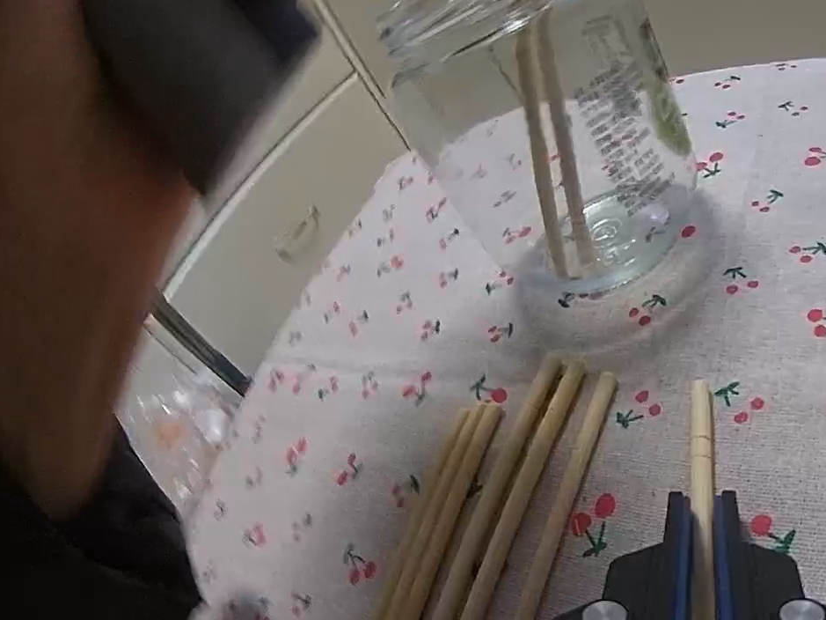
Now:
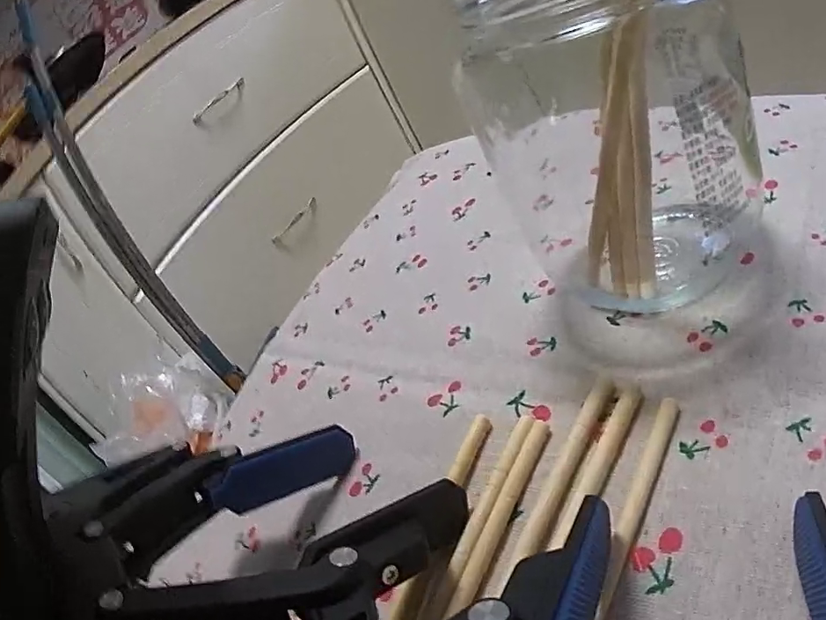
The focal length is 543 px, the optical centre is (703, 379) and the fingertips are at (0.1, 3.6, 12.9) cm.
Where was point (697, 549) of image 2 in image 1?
[629, 513]
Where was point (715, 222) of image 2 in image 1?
[638, 201]
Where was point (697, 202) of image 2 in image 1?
[615, 185]
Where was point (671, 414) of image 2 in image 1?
[609, 387]
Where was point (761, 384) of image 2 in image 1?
[694, 352]
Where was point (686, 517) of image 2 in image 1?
[619, 483]
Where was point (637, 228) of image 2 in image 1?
[570, 216]
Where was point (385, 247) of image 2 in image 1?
[368, 253]
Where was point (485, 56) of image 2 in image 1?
[409, 75]
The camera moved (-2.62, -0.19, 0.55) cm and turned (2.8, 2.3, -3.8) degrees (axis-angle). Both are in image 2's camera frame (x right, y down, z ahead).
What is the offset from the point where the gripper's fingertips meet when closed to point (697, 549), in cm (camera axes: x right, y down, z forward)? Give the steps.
Match in image 1: (629, 513)
Lens distortion: small
With the camera's turn undone = (629, 513) rotated by (-2.8, -2.3, 3.8) degrees = (596, 536)
Parallax in x = 596 - 697 = -101 px
Pixels from centre = 596 - 703 = -107 px
Depth = (focal length · move right - pixels from centre · move ahead) / parallax = (543 · (-2.62) - (-107) · 0.55) / (-101) = (-1422.66 - (-58.85)) / (-101) = -1363.81 / (-101) = 13.5 cm
Right of the camera ≈ -0.2 cm
Down from the camera ≈ 4.4 cm
From the fingertips = (right, down, depth) - fingertips = (-0.2, 4.4, 13.5) - (0.1, 3.6, 12.9) = (-0.3, 0.8, 0.6) cm
Between the fingers? yes
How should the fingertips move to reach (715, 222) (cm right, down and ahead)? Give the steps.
Match in image 1: (638, 201)
Lens distortion: small
With the camera's turn undone = (638, 201) rotated by (-2.8, -2.3, 3.8) degrees = (628, 225)
Parallax in x = 628 - 715 = -87 px
Pixels from centre = 628 - 703 = -75 px
Depth = (focal length · move right - pixels from centre · move ahead) / parallax = (543 · (-2.62) - (-75) · 0.55) / (-87) = (-1422.66 - (-41.25)) / (-87) = -1381.41 / (-87) = 15.9 cm
Right of the camera = (x - centre x) · depth / focal length = (715 - 703) · 15.9 / 543 = 0.4 cm
Down from the camera = (y - centre y) · depth / focal length = (222 - 379) · 15.9 / 543 = -4.6 cm
From the fingertips = (right, down, depth) - fingertips = (0.4, -4.6, 15.9) - (0.1, 3.6, 12.9) = (0.3, -8.2, 3.0) cm
Between the fingers? no
